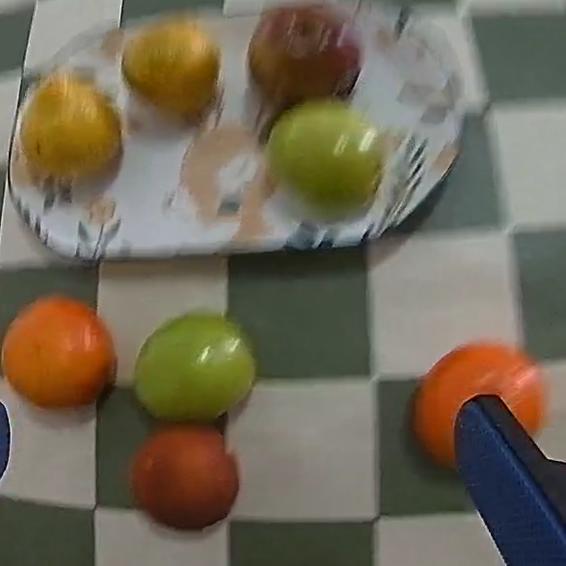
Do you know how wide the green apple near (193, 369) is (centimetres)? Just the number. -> 5.9
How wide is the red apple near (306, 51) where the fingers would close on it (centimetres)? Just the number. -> 6.1
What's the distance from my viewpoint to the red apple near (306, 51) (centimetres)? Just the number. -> 29.6
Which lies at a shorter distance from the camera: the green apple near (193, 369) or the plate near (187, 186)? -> green apple
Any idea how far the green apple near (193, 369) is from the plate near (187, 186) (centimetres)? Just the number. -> 11.8
